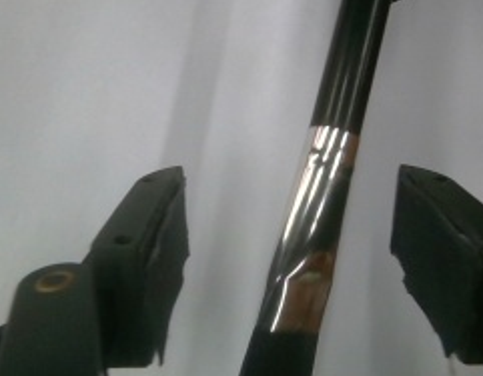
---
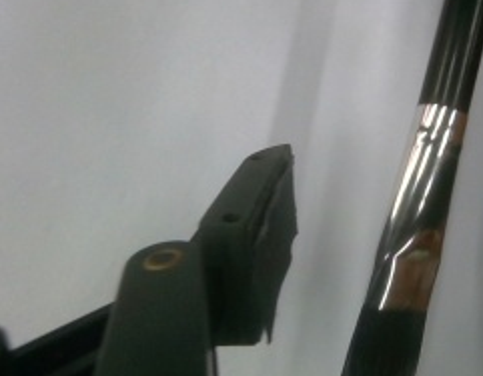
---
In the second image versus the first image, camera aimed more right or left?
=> Left
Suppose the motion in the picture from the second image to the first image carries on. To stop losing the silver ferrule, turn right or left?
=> Left
